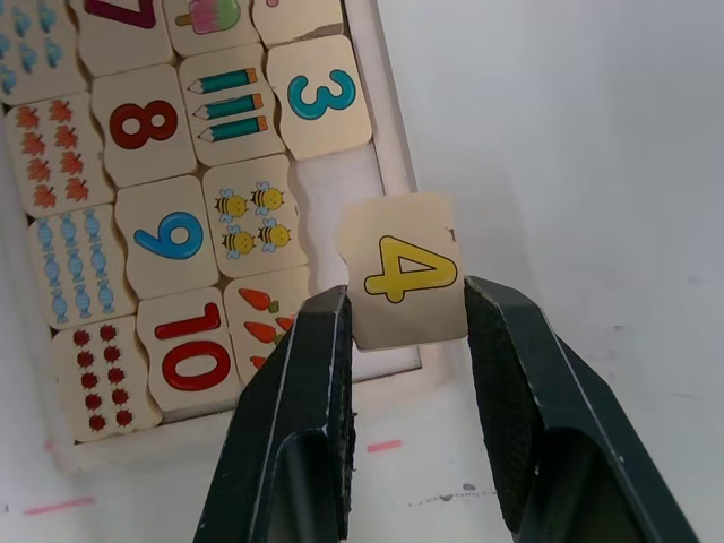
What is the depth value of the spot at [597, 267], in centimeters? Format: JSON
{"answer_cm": 14.5}
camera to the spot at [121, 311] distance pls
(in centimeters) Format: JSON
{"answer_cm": 13.8}
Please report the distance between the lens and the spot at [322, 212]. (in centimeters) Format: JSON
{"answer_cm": 14.0}
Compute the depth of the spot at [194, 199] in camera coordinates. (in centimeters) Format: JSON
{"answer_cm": 13.8}
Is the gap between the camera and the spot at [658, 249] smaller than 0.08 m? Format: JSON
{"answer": false}
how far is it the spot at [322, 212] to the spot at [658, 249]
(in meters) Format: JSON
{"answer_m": 0.112}
